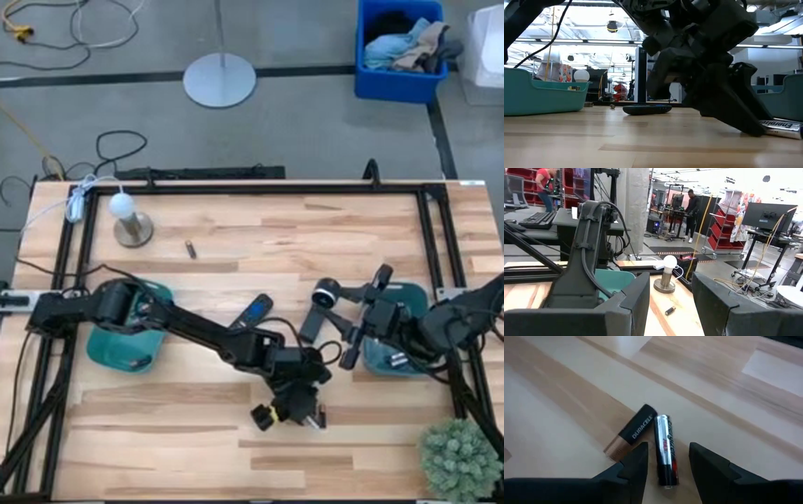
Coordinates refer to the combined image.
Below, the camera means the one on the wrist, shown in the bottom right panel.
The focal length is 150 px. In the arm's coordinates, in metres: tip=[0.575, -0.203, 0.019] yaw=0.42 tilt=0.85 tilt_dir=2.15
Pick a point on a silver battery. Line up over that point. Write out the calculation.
Silver battery: at (665, 449)
Spot straight below the gripper: (668, 447)
Offset right in the image ≈ -0.002 m
Offset up in the image ≈ -0.004 m
Image right, in the arm's axes = (cos(yaw), sin(yaw)) = (cos(0.42), sin(0.42)) = (0.913, 0.408)
Image up, in the arm's axes = (-sin(yaw), cos(yaw)) = (-0.408, 0.913)
Move = offset right × image right + offset up × image up = -0.002 × (0.913, 0.408) + (-0.004) × (-0.408, 0.913) = (0.000, -0.004) m
Goal = tip + move = (0.575, -0.203) + (0.000, -0.004) = (0.575, -0.207) m
Distance to move = √(0.000² + (-0.004)²) = 0.004 m
Lined up already (within 0.02 m)? 0.004 < 0.02, so yes
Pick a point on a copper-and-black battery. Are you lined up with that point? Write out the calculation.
Copper-and-black battery: at (631, 433)
Spot straight below the gripper: (668, 447)
Offset right in the image ≈ -0.025 m
Offset up in the image ≈ 0.009 m
Image right, in the arm's axes = (cos(yaw), sin(yaw)) = (cos(0.42), sin(0.42)) = (0.913, 0.408)
Image up, in the arm's axes = (-sin(yaw), cos(yaw)) = (-0.408, 0.913)
Move = offset right × image right + offset up × image up = -0.025 × (0.913, 0.408) + 0.009 × (-0.408, 0.913) = (-0.026, -0.002) m
Goal = tip + move = (0.575, -0.203) + (-0.026, -0.002) = (0.549, -0.205) m
Distance to move = √((-0.026)² + (-0.002)²) = 0.026 m
Lined up (within 0.02 m)? 0.026 ≥ 0.02, so no
